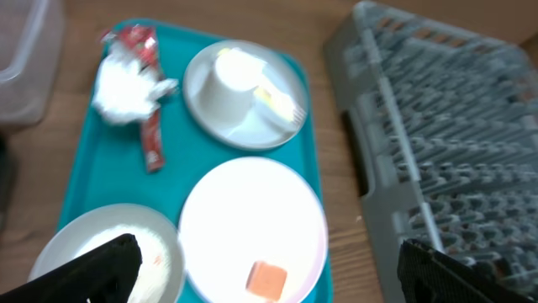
**Question:** Is a finger opening of 9 cm wide enough for the cup?
[a] No
[b] Yes
**Answer:** b

**Question:** The white plate at 253,218 doesn't move. Which way, right or left, does the dishwasher rack at 435,93 need to travel in the image to reach it?
[a] left
[b] right
**Answer:** a

**Question:** As the frame is displayed, does the dishwasher rack at 435,93 sit down or up from the white plate at 253,218?
[a] up
[b] down
**Answer:** a

**Question:** Which way, left or right, should the cup be dragged across the image to reach the dishwasher rack at 435,93?
[a] right
[b] left
**Answer:** a

**Question:** If you start at the white plate at 253,218 and move toward the cup in the picture, do you go down or up?
[a] down
[b] up
**Answer:** b

**Question:** So to get the cup to the dishwasher rack at 435,93, are we moving it closer to the camera or farther from the camera?
[a] closer
[b] farther
**Answer:** b

